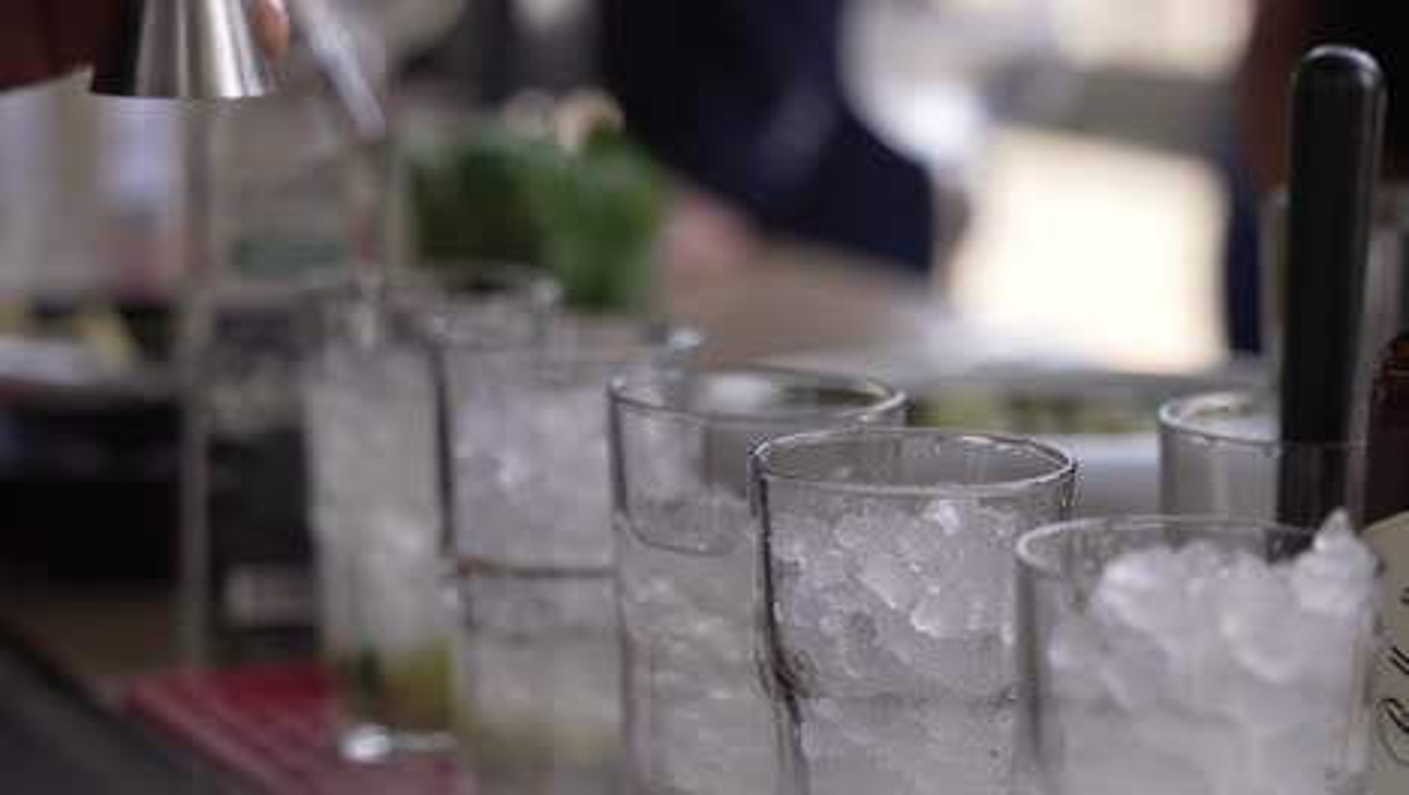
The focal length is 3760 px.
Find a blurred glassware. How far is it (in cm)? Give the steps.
Pixel: (389, 489)
Edge pixels: (371, 760), (407, 278)
Size in the image = √((407 - 371)² + (760 - 278)²) = 483 px
True size ≈ 16.5 cm
Depth = focal length · true size / size in the image = 3760 · 16.5 / 483 = 128.4 cm
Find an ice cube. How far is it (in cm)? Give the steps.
Pixel: (1335, 570)
Edge pixels: (1329, 612), (1344, 513)
Size in the image = √((1344 - 1329)² + (612 - 513)²) = 100 px
True size ≈ 2.1 cm
Depth = focal length · true size / size in the image = 3760 · 2.1 / 100 = 79.0 cm
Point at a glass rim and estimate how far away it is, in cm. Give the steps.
Pixel: (913, 489)
Edge pixels: (751, 459), (1076, 468)
Size in the image = √((1076 - 751)² + (468 - 459)²) = 325 px
True size ≈ 7.9 cm
Depth = focal length · true size / size in the image = 3760 · 7.9 / 325 = 91.4 cm
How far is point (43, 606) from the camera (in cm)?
153.0
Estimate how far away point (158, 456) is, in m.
1.580
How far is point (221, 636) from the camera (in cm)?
143.4
